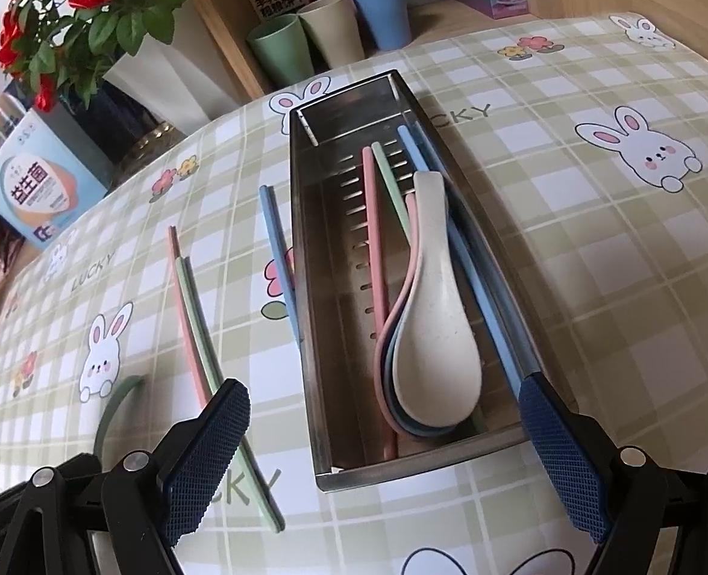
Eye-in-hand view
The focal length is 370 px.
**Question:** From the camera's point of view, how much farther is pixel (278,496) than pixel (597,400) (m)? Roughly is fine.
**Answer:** 0.03 m.

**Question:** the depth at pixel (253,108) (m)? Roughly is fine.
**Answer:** 0.38 m.

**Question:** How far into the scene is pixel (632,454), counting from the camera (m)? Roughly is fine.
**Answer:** 0.06 m.

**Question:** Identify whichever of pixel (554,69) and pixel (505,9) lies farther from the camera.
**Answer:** Pixel (505,9).

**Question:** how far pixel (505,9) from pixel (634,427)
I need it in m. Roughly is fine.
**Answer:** 0.56 m.

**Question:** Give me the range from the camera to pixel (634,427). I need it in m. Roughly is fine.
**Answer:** 0.12 m.

